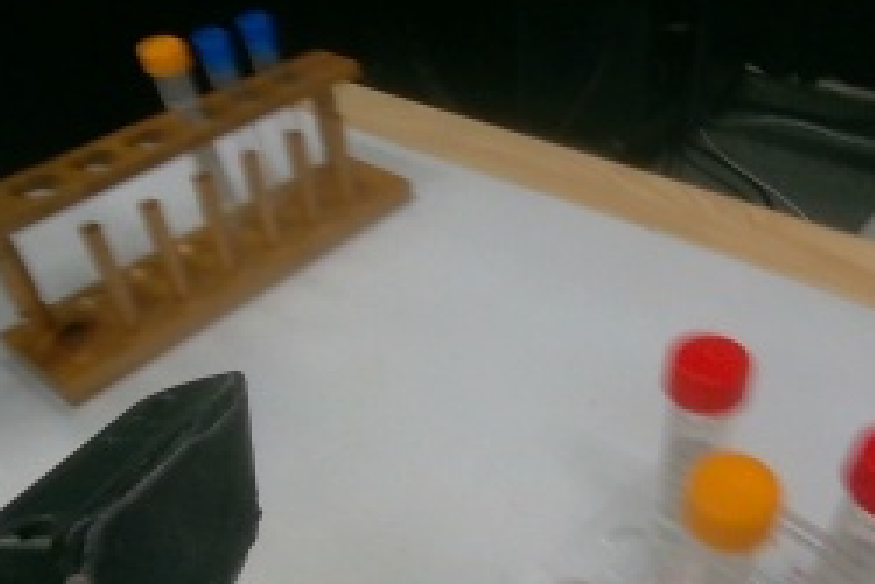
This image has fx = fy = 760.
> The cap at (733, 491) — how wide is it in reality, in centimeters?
1.9 cm
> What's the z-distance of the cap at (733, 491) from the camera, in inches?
6.4 in
